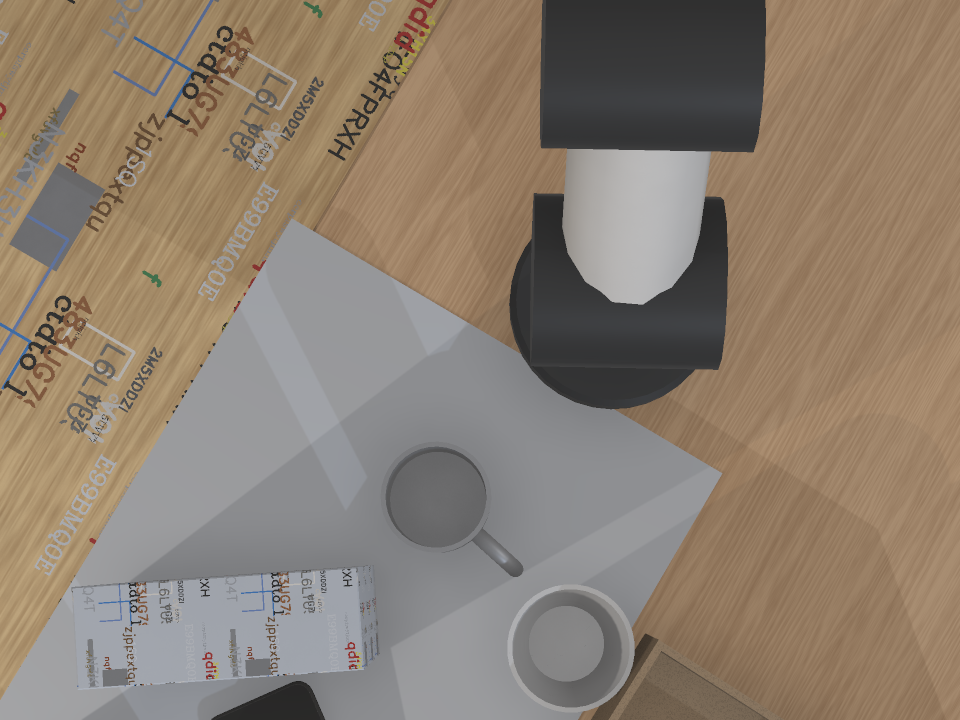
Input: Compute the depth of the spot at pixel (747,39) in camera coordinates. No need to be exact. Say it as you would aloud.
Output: One hundred twenty-three centimetres.
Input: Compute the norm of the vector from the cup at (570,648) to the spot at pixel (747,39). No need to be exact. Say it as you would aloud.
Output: Forty-nine centimetres.
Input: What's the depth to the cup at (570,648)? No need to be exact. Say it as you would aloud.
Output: One hundred fifty-eight centimetres.
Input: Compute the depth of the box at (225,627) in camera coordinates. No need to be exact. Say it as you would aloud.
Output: One hundred thirty-six centimetres.
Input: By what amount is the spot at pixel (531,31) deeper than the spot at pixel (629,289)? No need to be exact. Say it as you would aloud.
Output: Twenty-two centimetres.
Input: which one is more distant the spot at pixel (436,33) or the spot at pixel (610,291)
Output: The spot at pixel (436,33).
